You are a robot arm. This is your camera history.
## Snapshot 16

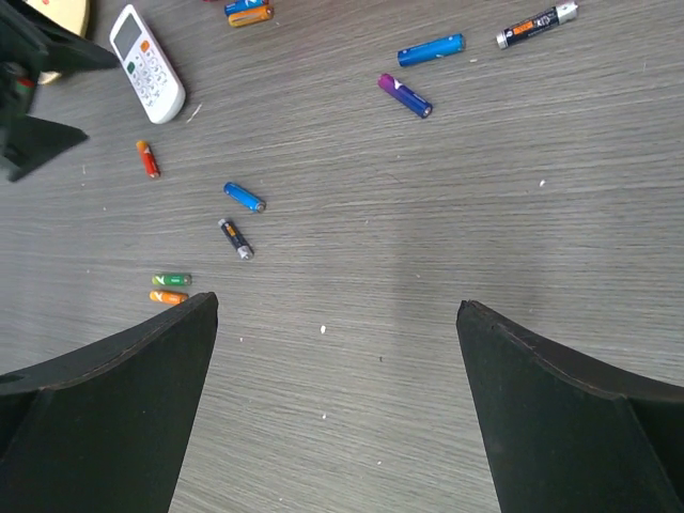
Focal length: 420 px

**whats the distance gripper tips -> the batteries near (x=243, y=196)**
21.4 centimeters

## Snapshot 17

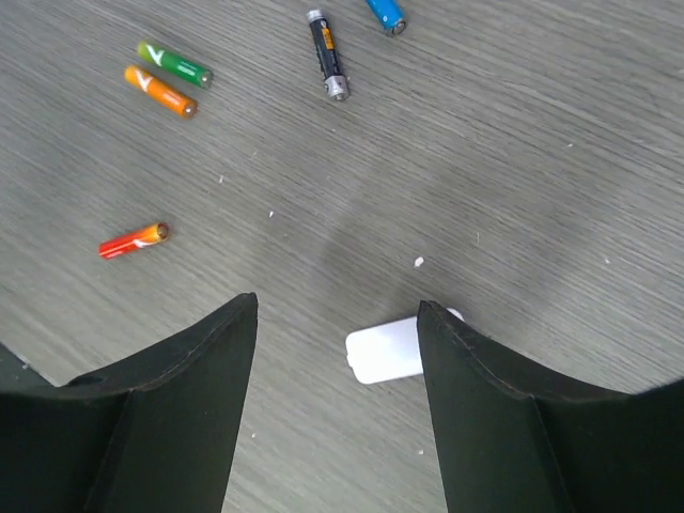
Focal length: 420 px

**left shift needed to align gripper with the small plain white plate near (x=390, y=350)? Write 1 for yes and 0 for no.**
0

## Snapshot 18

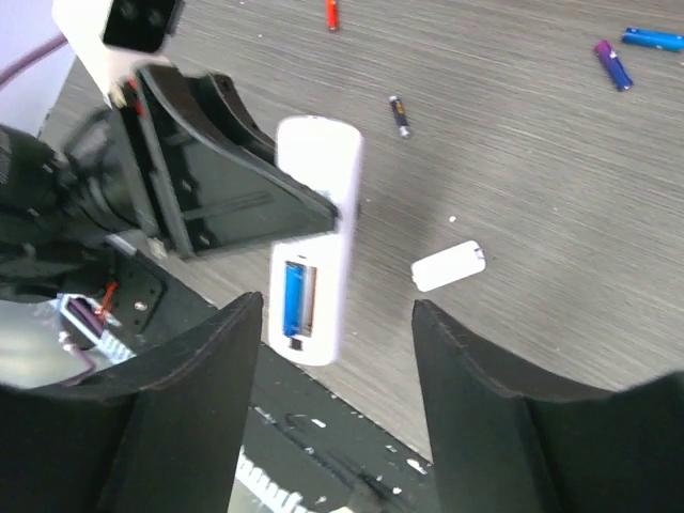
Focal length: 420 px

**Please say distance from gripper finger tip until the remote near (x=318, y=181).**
8.2 centimeters

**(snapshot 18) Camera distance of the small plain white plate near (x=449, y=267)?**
35.5 centimeters

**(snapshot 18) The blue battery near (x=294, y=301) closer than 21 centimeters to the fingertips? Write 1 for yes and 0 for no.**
1

